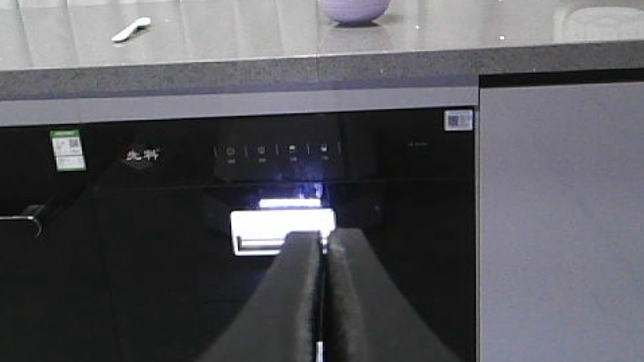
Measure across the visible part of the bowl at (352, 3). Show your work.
Real size ≈ 12.0 cm
Edge pixels: (319, 6), (389, 1)
Size in the image = sqrt((389 - 319)^2 + (6 - 1)^2) = 70 px
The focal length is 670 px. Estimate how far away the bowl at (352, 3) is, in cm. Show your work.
Depth = focal length * real size / size in the image = 670 * 12.0 / 70 = 114.9 cm
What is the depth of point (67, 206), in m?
0.970
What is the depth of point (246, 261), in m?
0.974
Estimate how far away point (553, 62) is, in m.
0.911
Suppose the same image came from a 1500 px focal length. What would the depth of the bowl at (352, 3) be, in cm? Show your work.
Depth = focal length * real size / size in the image = 1500 * 12.0 / 70 = 257.1 cm
